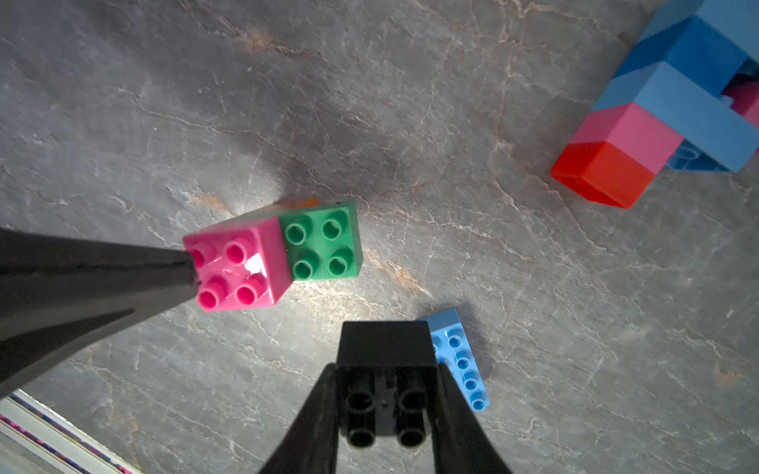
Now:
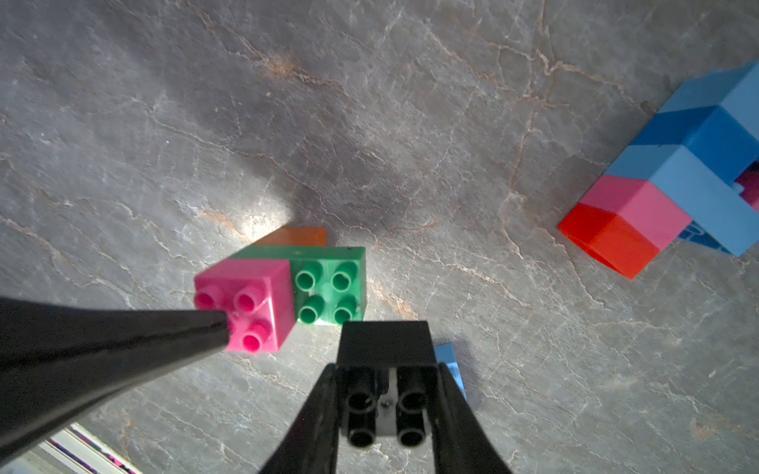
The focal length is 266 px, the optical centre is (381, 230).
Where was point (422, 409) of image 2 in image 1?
on the gripper
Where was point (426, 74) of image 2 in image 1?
[401, 31]
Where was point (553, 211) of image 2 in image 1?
[543, 157]
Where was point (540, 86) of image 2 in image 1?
[516, 29]
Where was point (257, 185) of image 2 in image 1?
[246, 162]
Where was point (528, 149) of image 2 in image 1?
[511, 95]
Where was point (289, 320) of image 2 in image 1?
[284, 276]
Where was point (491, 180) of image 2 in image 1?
[477, 131]
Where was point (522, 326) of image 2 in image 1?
[525, 282]
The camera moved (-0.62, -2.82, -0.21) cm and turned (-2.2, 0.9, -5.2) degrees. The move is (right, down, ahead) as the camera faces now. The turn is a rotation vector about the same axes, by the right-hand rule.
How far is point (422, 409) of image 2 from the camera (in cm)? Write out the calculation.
Same point in image 1: it moves with the camera, so can't triangulate
Depth by eye ≈ 7.8 cm
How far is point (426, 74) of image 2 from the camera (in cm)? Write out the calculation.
Same point in image 1: (401, 31)
Lens distortion: small, but non-square pixels can throw off triangulation
Depth by eye ≈ 14.8 cm
